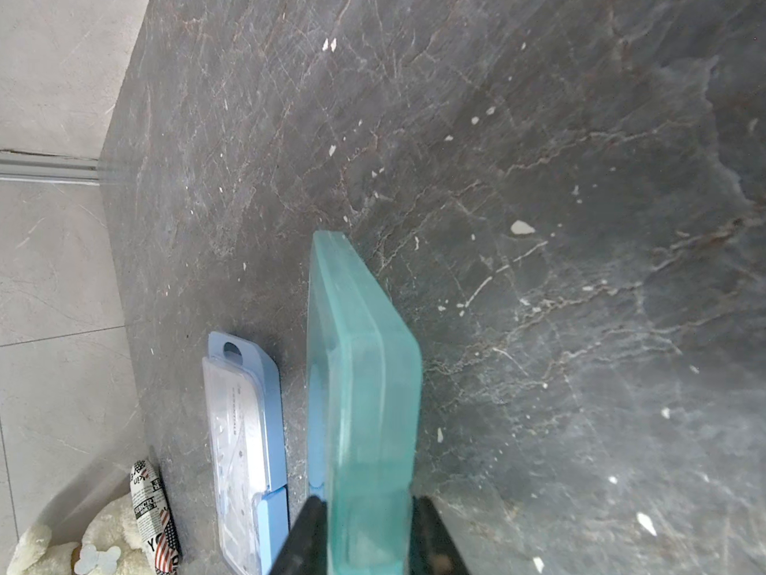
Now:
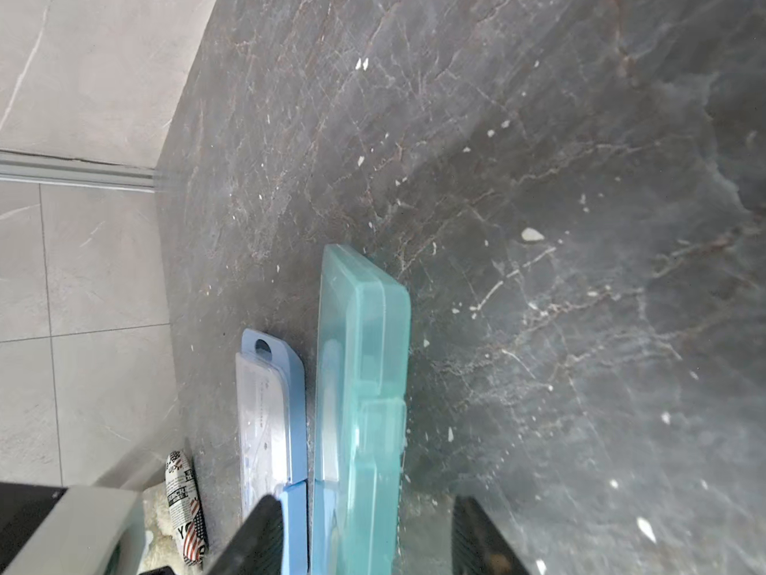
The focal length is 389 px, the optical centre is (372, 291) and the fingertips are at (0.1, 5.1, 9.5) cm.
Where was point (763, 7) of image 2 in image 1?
out of view
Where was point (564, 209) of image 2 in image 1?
[556, 200]
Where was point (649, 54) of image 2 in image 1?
[644, 36]
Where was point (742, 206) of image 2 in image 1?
[743, 197]
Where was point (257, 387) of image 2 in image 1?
[228, 393]
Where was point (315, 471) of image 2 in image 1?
[298, 476]
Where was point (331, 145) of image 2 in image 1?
[298, 133]
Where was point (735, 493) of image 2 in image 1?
[736, 485]
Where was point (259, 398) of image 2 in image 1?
[231, 405]
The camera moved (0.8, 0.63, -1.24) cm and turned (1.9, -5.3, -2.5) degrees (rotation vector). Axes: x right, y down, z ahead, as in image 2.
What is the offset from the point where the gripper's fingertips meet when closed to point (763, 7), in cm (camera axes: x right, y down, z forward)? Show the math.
Match in image 1: out of view, so can't triangulate
Depth ≈ 10.5 cm
Right of the camera ≈ 10.6 cm
Down from the camera ≈ -7.1 cm
Offset = (right, down, depth) - fingertips = (10.6, -7.1, 10.5) - (0.1, 5.1, 9.5) = (10.5, -12.2, 1.0) cm
If I closed now, would that point be between the fingertips? no
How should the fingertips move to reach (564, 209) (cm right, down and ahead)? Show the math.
Match in image 1: (556, 200)
Lens distortion: small
Corrected for the turn = (556, 200) rotated by (-1.9, 5.3, 2.5) degrees = (604, 219)
Disparity in x = 604 - 564 = 40 px
Pixels from centre = 604 - 372 = 232 px
Depth = (focal length * move right - pixels from centre * move ahead) / disparity = (389 * 0.8 - 232 * (-1.24)) / 40 = (311.2 - (-287.68)) / 40 = 598.88 / 40 = 15.0 cm
Right of the camera ≈ 7.5 cm
Down from the camera ≈ -3.0 cm
Offset = (right, down, depth) - fingertips = (7.5, -3.0, 15.0) - (0.1, 5.1, 9.5) = (7.4, -8.1, 5.5) cm
If I closed now, would that point be between the fingertips? no
